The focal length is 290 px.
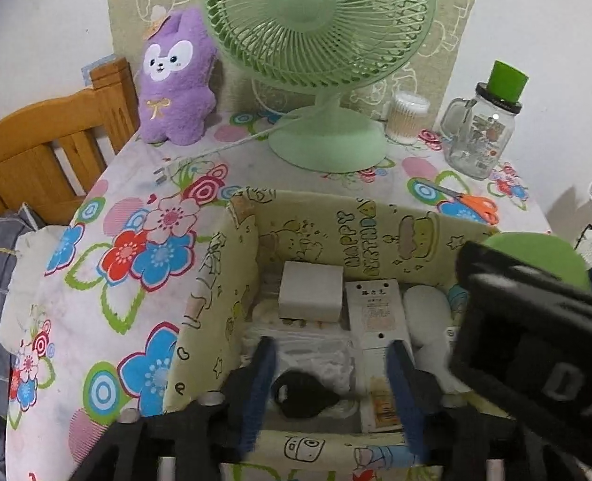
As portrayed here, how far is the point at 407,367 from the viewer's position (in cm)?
8.1

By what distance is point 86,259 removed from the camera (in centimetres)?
27.5

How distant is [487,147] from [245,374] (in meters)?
0.417

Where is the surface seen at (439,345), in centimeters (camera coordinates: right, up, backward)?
(10.1, -7.3, -17.7)

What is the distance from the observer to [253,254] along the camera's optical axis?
0.216m

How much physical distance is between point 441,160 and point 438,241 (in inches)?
10.77

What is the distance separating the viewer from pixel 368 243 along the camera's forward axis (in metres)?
0.207

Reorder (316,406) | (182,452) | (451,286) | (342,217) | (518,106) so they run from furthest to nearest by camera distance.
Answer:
(518,106) → (451,286) → (342,217) → (316,406) → (182,452)

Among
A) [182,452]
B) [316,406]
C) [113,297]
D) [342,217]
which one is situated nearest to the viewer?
[182,452]

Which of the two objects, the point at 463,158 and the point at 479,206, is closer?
the point at 479,206

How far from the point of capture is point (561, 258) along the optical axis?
0.099 m

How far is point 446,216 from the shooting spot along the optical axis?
0.180 m

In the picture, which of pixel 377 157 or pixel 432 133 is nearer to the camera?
pixel 377 157

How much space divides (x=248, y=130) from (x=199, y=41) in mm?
169

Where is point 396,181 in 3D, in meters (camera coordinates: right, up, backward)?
(0.129, 0.080, -0.357)

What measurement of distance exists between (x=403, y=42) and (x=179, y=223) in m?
0.293

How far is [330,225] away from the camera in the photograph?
0.650 ft

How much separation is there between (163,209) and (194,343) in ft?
0.776

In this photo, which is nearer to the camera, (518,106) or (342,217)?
(342,217)

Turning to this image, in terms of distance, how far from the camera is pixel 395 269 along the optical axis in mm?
220

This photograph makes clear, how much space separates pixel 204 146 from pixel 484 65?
484 mm

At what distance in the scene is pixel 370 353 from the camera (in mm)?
186

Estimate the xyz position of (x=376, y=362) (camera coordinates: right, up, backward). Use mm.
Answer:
(54, -84, -181)
